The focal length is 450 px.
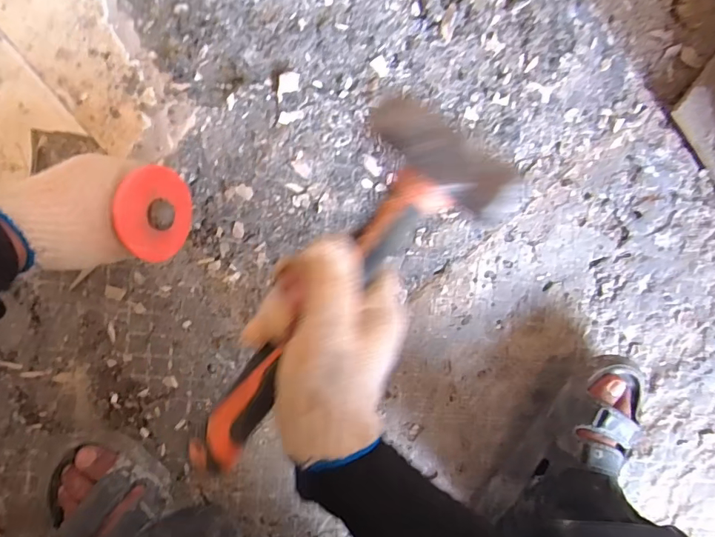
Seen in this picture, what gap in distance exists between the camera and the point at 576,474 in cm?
45.5

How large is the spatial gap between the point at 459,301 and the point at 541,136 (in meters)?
0.205

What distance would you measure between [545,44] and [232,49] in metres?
0.337

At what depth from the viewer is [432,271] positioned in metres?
0.511

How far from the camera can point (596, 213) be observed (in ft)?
1.779

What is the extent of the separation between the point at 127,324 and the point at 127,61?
26.1cm

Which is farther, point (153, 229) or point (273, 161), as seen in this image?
point (273, 161)

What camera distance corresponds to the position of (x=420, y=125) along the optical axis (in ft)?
0.857

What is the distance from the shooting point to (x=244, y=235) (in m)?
0.470

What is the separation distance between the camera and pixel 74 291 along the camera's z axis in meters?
0.447

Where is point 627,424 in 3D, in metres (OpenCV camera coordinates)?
(0.281, 0.164, 0.481)

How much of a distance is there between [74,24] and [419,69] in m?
0.341

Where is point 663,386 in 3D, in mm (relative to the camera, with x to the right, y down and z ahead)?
(383, 148, 581)

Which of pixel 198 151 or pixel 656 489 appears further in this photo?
pixel 656 489

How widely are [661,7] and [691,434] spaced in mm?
552

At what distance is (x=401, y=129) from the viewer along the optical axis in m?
0.264

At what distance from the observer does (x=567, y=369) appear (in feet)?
1.643

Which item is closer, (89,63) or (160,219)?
(160,219)

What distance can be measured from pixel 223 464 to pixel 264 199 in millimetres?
268

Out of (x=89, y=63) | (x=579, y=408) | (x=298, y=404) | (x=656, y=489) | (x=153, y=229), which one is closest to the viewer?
(x=298, y=404)

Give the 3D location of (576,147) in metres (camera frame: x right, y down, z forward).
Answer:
(0.246, -0.136, 0.526)

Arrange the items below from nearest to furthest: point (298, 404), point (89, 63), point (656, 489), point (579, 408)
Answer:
point (298, 404) → point (89, 63) → point (579, 408) → point (656, 489)

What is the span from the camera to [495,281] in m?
0.525
